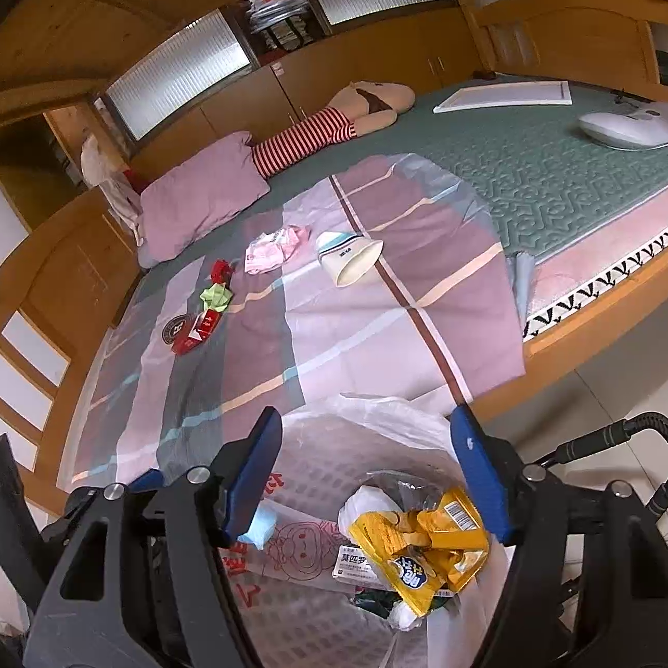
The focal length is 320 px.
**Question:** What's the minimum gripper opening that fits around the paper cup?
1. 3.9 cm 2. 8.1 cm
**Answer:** 2. 8.1 cm

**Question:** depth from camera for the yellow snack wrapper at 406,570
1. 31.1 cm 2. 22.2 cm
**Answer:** 2. 22.2 cm

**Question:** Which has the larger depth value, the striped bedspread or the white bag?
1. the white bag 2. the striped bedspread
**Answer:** 2. the striped bedspread

